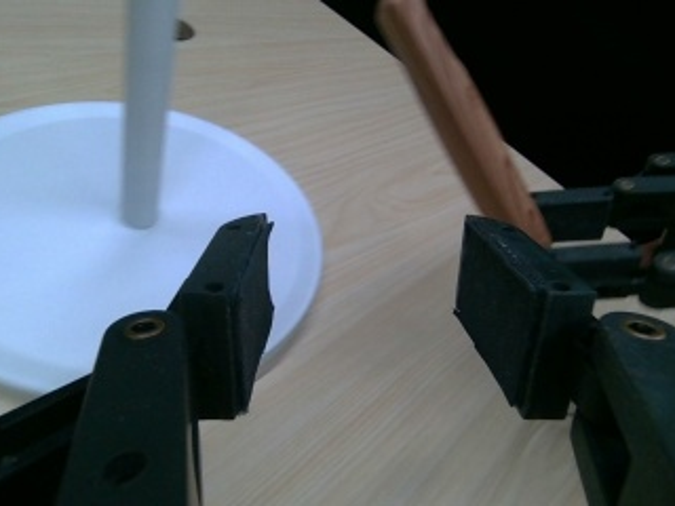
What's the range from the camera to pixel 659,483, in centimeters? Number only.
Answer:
5.2
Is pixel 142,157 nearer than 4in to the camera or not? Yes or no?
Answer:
no
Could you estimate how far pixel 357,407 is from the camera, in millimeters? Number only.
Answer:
230
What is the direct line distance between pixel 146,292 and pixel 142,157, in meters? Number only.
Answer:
0.064
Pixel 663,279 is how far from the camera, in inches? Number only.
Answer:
5.8
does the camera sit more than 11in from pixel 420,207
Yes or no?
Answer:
yes
